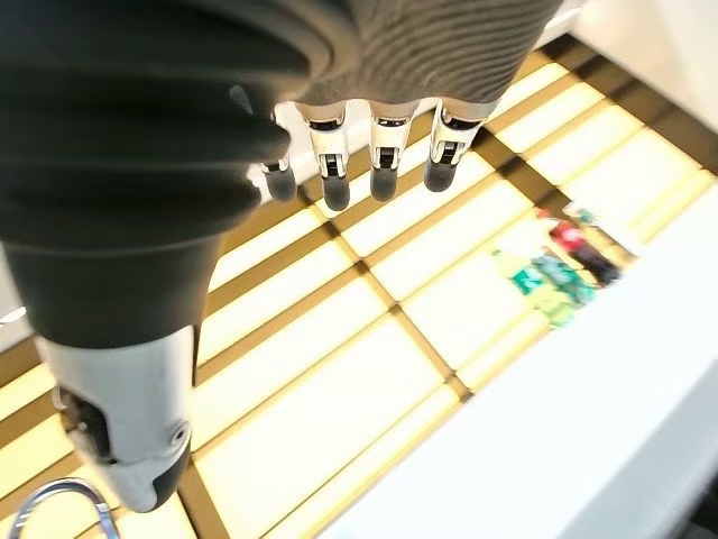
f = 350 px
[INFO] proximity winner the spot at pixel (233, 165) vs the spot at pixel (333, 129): The spot at pixel (233, 165)
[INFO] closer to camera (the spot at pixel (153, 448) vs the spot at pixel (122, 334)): The spot at pixel (122, 334)
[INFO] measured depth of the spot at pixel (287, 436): 92.5 cm
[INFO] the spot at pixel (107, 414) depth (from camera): 8.2 cm
